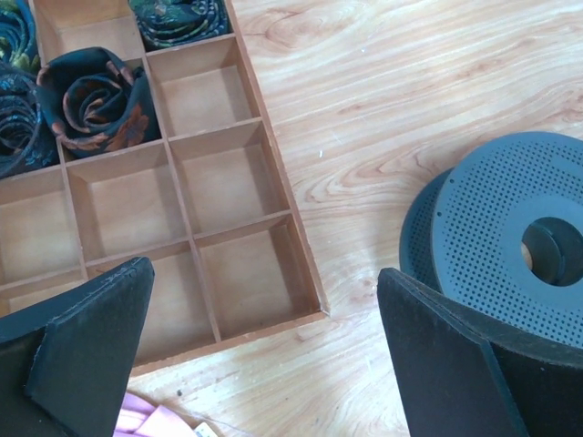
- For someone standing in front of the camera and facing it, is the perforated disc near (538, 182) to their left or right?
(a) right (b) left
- (b)
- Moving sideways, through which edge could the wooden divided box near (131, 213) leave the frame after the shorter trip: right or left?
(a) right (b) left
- (b)
